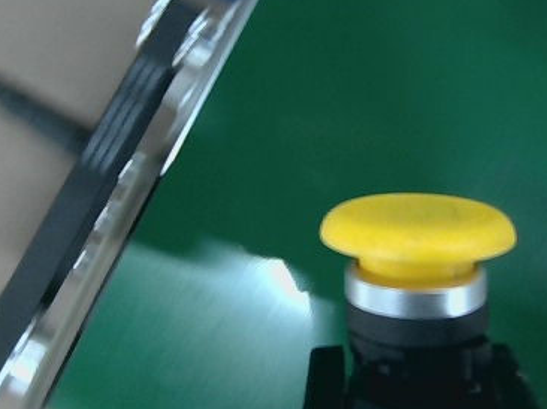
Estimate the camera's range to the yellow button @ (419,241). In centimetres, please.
12.6 centimetres
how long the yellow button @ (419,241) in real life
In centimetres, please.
3.8 centimetres
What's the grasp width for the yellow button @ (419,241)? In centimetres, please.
1.8 centimetres
